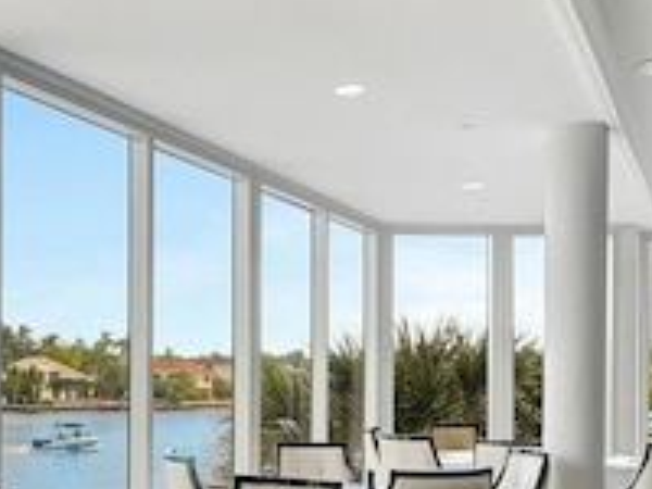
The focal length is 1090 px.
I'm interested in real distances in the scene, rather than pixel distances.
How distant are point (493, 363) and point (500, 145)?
3.79 metres

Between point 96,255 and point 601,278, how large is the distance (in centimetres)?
270

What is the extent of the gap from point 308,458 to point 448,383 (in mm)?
4023

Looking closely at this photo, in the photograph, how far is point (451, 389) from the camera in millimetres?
10167

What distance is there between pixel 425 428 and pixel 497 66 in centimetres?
556

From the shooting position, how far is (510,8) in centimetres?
427

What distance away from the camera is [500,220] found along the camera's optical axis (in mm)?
9965

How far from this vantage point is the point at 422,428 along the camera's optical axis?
1007 centimetres

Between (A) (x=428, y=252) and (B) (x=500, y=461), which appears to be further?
(A) (x=428, y=252)

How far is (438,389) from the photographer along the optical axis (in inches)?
400

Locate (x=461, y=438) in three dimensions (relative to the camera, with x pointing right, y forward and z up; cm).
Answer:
(112, 941, -165)

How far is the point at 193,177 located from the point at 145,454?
1766 mm

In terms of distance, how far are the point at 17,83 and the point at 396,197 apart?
4.28 metres

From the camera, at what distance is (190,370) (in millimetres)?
6639

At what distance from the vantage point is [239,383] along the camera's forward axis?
7.21 metres

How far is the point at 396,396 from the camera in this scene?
1006 cm

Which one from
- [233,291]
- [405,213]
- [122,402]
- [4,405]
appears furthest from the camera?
[405,213]

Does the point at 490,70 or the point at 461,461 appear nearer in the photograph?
the point at 490,70

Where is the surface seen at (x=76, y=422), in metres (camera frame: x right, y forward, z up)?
(-1.28, 5.43, -0.91)

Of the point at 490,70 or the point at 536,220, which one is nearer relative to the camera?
the point at 490,70

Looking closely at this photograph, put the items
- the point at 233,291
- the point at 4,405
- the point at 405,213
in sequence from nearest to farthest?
the point at 4,405
the point at 233,291
the point at 405,213

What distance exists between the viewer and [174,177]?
21.2 feet

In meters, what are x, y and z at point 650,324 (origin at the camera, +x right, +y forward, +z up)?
(2.83, 10.30, -0.75)
